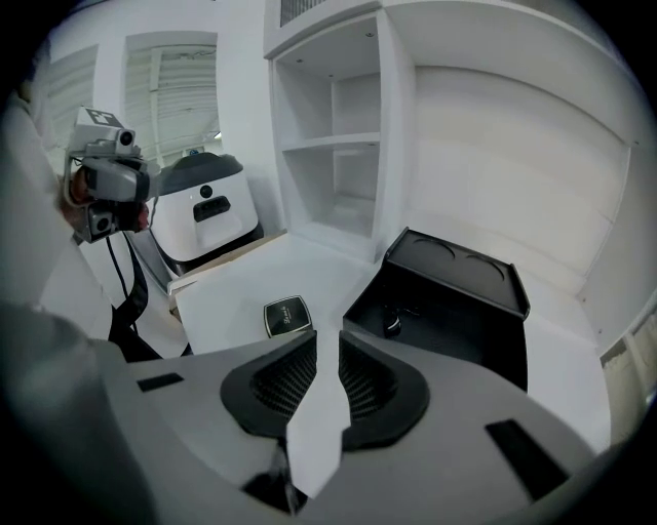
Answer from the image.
depth from camera for pixel (359, 143)
Use cm.
23.7
depth from camera for pixel (303, 322)
Use cm.
21.2
depth from camera for pixel (190, 257)
Use cm.
54.6
depth from camera for pixel (272, 277)
Use cm.
32.2
depth from camera for pixel (360, 229)
Use cm.
47.1
depth from camera for pixel (326, 229)
Use cm.
48.3
Distance of pixel (418, 327) from the lens? Use cm.
20.4
